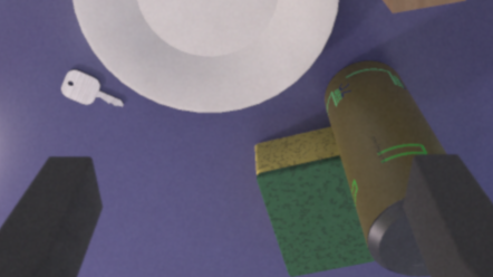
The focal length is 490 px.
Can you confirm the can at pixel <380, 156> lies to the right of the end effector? Yes.
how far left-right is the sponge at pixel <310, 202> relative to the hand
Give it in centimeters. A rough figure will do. 4 centimeters right.
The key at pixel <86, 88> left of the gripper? Yes.
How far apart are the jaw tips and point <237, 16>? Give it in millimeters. 208 millimeters.
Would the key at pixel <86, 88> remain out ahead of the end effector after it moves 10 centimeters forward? Yes.
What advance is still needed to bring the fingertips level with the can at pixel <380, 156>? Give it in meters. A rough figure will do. 0.11 meters.
